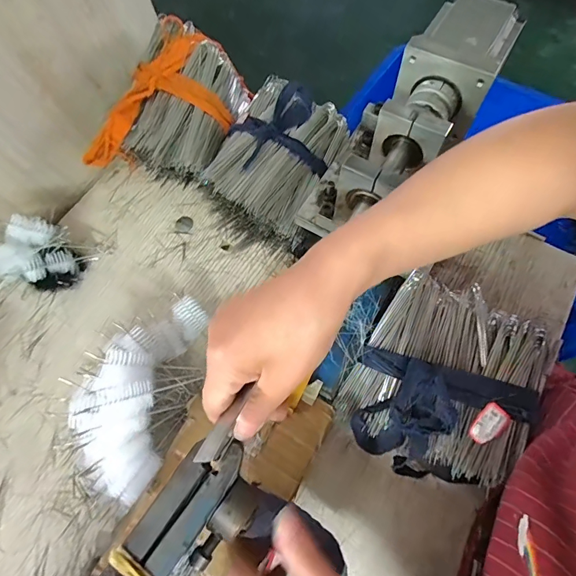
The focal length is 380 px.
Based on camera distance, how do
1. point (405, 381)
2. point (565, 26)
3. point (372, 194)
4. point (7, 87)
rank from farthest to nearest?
point (565, 26) → point (7, 87) → point (405, 381) → point (372, 194)

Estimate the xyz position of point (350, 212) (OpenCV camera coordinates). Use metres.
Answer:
(0.057, -0.069, 0.352)

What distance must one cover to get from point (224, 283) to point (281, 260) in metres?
0.08

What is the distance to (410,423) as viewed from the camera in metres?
0.34

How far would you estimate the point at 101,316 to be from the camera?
447 mm

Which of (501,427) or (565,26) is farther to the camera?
(565,26)

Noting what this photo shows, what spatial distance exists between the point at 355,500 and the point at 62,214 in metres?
0.49

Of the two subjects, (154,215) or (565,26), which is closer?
(154,215)

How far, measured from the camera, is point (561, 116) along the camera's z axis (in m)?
0.25

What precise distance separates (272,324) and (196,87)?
1.179ft

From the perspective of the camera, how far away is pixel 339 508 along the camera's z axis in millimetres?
367

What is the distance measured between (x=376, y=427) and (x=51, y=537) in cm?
32.7

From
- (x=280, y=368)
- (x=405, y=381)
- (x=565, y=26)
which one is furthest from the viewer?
(x=565, y=26)

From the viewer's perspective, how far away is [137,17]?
48.7 centimetres

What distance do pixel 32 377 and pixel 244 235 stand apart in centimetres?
28.8

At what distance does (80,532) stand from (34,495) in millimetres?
61

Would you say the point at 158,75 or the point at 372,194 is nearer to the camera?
the point at 372,194

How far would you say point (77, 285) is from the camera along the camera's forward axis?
46.2cm

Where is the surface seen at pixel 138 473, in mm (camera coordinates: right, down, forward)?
(-126, 157, 325)

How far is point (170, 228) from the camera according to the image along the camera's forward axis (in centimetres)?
49.8

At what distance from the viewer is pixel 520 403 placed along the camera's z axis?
346 millimetres

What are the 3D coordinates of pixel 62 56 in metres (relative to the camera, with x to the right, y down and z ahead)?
(-0.252, -0.259, 0.430)

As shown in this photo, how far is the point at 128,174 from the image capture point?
530 millimetres
